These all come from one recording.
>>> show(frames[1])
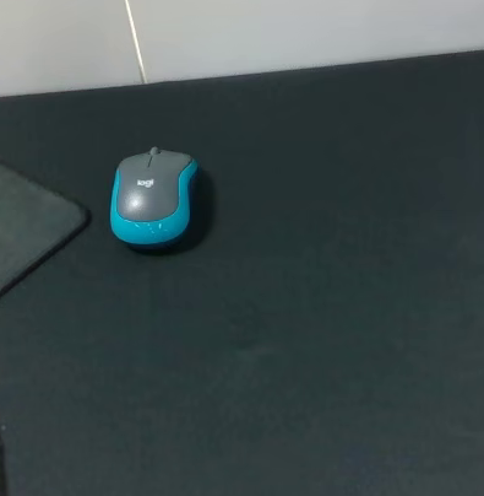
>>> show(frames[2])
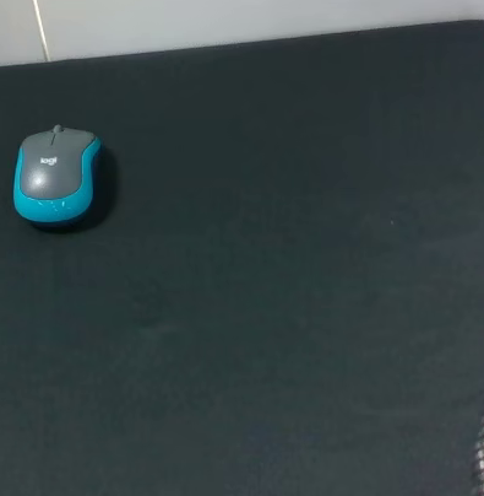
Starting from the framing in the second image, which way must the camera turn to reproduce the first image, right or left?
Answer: left
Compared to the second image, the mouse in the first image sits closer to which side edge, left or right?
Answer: right
